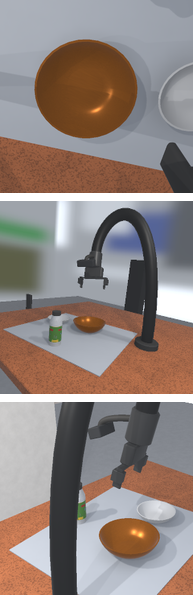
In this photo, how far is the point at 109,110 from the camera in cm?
28.8

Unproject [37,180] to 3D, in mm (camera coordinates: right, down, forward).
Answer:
(-127, 182, 353)

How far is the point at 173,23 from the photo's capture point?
0.269 meters

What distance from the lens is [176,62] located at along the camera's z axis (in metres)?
0.286

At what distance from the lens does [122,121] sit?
0.867 ft

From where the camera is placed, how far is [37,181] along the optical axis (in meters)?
0.353

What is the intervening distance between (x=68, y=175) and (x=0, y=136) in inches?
6.25

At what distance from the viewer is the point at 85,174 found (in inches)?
13.79

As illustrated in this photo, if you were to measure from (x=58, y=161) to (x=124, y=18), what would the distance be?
28.5 centimetres

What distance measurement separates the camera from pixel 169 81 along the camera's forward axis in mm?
281

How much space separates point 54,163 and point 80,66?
20.6 cm

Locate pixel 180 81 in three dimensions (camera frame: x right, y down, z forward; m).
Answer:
(0.131, -0.023, 0.292)

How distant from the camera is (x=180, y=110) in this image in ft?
1.004

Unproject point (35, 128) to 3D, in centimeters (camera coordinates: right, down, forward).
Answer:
(-11.8, 6.2, 31.3)

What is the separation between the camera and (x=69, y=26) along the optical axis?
0.860ft
